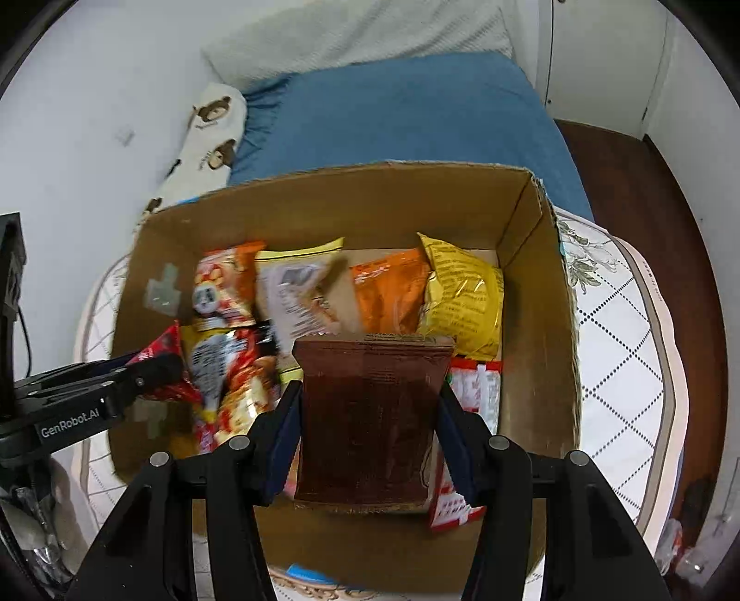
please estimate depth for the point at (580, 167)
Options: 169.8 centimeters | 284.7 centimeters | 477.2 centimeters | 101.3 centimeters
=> 101.3 centimeters
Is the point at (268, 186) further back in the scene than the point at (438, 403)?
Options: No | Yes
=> Yes
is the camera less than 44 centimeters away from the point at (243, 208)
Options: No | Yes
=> Yes
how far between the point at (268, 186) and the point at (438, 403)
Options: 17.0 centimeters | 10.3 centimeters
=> 17.0 centimeters
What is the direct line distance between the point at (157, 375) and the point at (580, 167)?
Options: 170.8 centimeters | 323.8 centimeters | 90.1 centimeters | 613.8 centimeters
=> 170.8 centimeters
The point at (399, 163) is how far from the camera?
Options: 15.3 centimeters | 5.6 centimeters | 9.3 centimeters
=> 15.3 centimeters
